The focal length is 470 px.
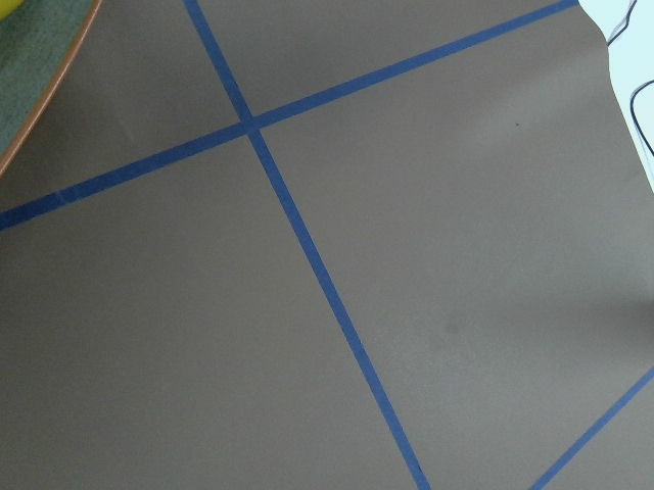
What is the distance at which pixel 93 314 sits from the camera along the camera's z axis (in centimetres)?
30.4

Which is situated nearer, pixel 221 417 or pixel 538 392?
pixel 221 417

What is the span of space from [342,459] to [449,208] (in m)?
0.226

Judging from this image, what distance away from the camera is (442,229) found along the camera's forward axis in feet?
1.358

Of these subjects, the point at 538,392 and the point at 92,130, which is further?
the point at 538,392

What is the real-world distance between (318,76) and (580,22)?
1.039ft

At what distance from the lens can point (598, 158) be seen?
0.496 metres

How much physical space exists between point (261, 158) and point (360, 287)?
0.416 ft

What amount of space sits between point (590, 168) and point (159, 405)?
46.1cm

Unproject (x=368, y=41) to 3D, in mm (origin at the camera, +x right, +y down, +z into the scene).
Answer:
(35, -172, 397)

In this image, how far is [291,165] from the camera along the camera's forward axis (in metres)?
0.363

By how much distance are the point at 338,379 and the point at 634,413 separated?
1.130ft

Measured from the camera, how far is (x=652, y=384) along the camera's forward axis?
507mm

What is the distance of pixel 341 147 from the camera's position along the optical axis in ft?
1.250

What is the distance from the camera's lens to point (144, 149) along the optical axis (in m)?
0.323

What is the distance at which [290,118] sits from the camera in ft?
1.199

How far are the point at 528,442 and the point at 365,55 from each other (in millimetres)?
376

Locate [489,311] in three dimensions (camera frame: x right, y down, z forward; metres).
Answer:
(0.147, 0.059, 0.429)

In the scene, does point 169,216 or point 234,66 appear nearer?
point 169,216

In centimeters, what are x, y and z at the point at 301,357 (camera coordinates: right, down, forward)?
(-1.9, 8.3, 35.7)

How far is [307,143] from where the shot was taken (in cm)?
36.9

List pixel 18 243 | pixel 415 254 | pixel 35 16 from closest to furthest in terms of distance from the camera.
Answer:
pixel 35 16, pixel 18 243, pixel 415 254

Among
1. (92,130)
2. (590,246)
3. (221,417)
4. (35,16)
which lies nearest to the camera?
(35,16)
